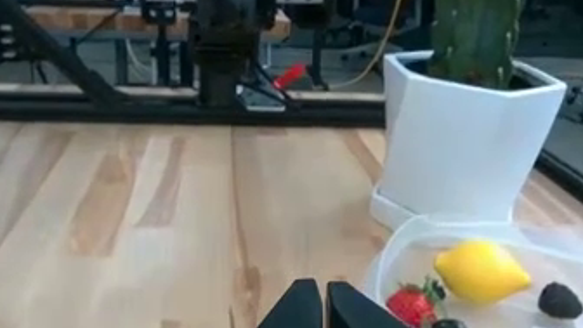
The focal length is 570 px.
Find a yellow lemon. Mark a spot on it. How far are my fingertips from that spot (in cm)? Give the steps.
Where the fingertips would meet: at (335, 307), depth ~ 10.9 cm
Yellow lemon: at (479, 269), depth ~ 38.8 cm
Forward = object depth - fingertip depth = 38.8 - 10.9 = 27.9 cm
Right of the fingertips ~ 12.6 cm
Down from the fingertips ~ 2.2 cm
Total distance = sqrt(forward**2 + right**2 + down**2) = sqrt(27.9**2 + 12.6**2 + 2.2**2) = 30.7 cm
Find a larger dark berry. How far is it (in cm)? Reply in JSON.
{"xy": [559, 304], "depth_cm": 37.5}
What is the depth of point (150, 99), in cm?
74.8
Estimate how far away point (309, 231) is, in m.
0.486
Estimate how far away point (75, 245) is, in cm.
44.3
